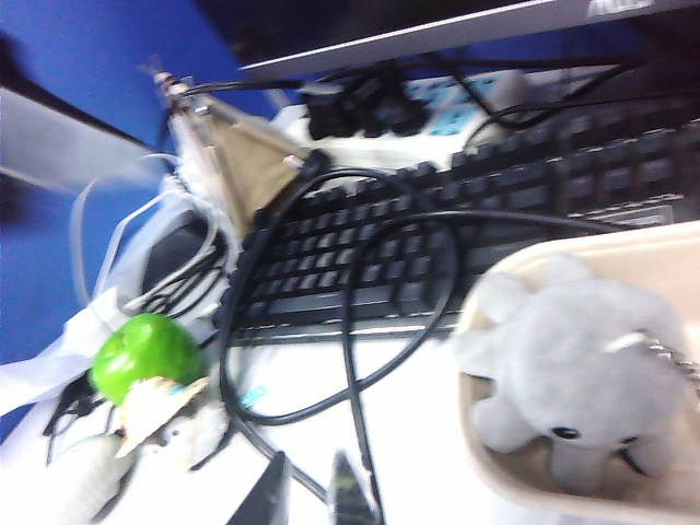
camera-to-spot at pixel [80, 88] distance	55 cm.
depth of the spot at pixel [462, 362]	21 cm.
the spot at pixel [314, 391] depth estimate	36 cm.
